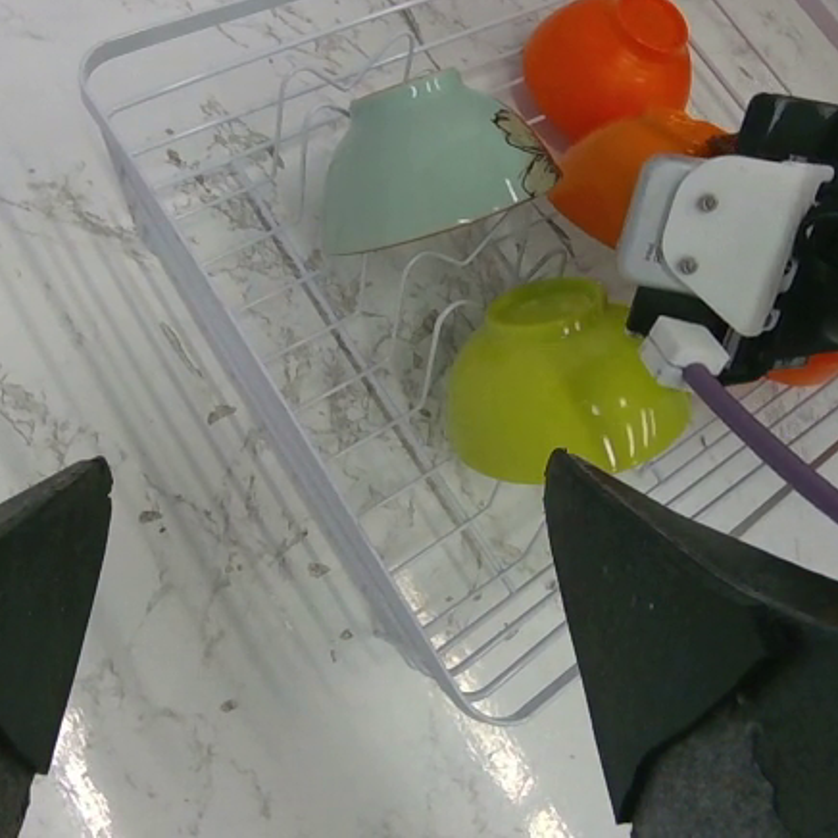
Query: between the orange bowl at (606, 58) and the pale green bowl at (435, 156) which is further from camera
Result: the orange bowl
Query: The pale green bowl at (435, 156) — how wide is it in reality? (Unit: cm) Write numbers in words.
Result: nine centimetres
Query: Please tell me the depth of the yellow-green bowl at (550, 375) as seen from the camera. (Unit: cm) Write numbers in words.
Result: thirty-one centimetres
